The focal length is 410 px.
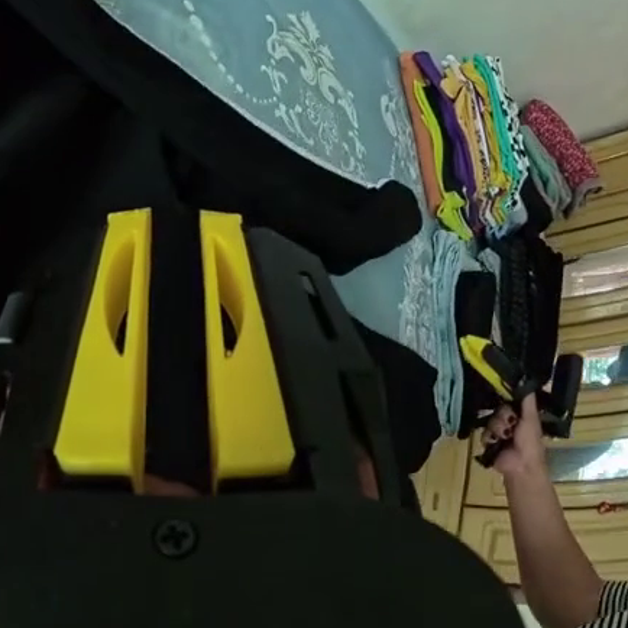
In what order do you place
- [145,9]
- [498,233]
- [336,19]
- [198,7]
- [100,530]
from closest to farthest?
[100,530], [145,9], [198,7], [336,19], [498,233]

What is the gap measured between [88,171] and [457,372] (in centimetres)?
82.0

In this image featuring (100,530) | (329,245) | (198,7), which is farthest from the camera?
(329,245)

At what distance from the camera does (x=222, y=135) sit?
0.34 metres

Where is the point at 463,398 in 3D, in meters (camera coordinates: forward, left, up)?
(0.886, -0.329, -0.186)

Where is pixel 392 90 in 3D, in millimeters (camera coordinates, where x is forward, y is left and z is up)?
(872, -213, 498)

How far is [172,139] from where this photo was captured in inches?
11.42

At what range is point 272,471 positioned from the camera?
70 mm

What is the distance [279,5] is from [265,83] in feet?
0.59

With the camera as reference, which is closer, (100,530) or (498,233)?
(100,530)

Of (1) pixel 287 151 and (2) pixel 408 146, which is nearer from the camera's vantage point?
(1) pixel 287 151

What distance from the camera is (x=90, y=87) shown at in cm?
21.6

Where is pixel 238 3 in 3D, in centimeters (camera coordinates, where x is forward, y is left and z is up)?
(40.7, 6.9, 38.2)

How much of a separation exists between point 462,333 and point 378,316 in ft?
1.06

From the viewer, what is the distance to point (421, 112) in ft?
3.01

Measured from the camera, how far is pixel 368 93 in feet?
2.39

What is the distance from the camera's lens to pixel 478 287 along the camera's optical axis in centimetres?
90.6

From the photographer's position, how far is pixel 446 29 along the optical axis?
3.097 feet

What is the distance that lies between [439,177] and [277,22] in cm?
55.6

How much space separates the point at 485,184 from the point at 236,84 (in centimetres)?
68.2

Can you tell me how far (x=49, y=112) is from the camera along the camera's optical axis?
18.8 centimetres

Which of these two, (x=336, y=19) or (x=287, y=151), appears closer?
(x=287, y=151)

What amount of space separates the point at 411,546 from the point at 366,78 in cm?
84.0
